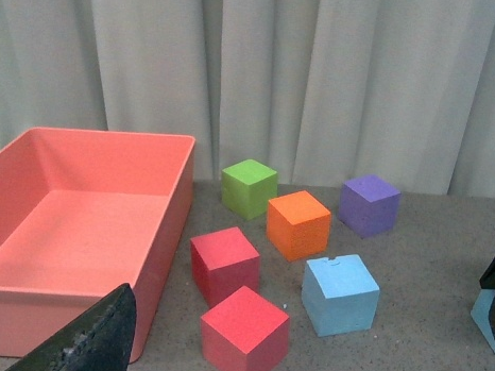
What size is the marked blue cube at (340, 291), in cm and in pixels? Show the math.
Actual size: about 7.9 cm
Opposite edges: (335, 257), (346, 331)
Size in the image = sqrt((346 - 335)^2 + (331 - 257)^2) = 75 px
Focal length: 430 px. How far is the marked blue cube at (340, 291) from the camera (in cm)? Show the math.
Depth = focal length * actual size / size in the image = 430 * 7.9 / 75 = 45.3 cm
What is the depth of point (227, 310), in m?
0.391
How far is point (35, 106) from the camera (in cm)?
64.6
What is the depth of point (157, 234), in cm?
43.0
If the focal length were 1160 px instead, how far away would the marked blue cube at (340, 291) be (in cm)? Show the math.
Depth = focal length * actual size / size in the image = 1160 * 7.9 / 75 = 122.2 cm
